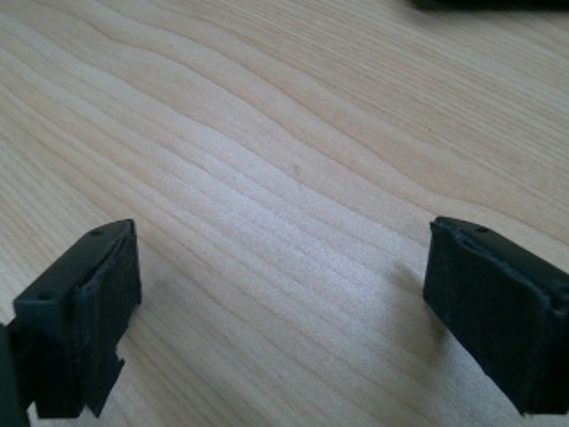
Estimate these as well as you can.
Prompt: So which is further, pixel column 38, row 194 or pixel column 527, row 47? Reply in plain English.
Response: Between pixel column 38, row 194 and pixel column 527, row 47, the one lying at greater depth is pixel column 527, row 47.

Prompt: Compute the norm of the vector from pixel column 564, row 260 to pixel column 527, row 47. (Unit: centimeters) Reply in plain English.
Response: The estimated distance from pixel column 527, row 47 to pixel column 564, row 260 is 9.3 centimetres.

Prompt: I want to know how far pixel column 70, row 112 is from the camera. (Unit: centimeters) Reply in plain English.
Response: Pixel column 70, row 112 is at a depth of 12.9 centimetres.

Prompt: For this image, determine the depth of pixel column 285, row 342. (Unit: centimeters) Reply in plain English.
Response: Seen from the camera, pixel column 285, row 342 lies at a depth of 9.8 centimetres.

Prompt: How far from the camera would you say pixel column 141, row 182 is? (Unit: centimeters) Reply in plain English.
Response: The distance between the camera and pixel column 141, row 182 comes out to 11.8 centimetres.

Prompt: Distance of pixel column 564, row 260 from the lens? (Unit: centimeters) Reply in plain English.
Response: Seen from the camera, pixel column 564, row 260 lies at a depth of 11.6 centimetres.

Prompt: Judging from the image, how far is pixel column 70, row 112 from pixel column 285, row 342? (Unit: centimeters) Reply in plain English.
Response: The direct distance between pixel column 70, row 112 and pixel column 285, row 342 works out to 10.6 centimetres.

